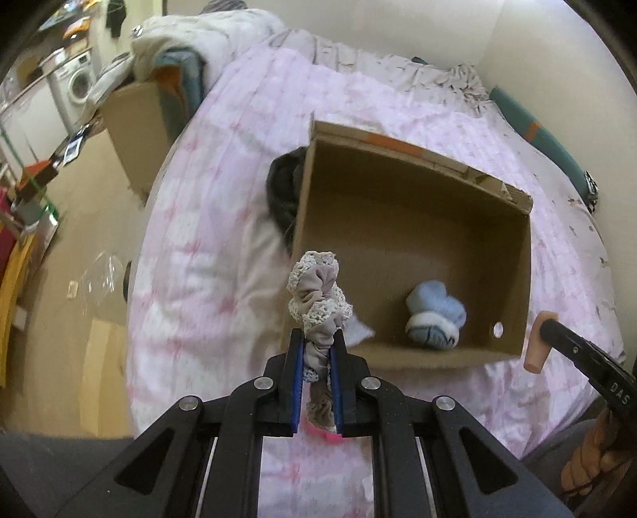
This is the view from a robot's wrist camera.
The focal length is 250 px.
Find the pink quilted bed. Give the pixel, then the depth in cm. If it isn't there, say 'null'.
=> (223, 222), 31 cm
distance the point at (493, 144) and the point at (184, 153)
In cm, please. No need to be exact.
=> 95 cm
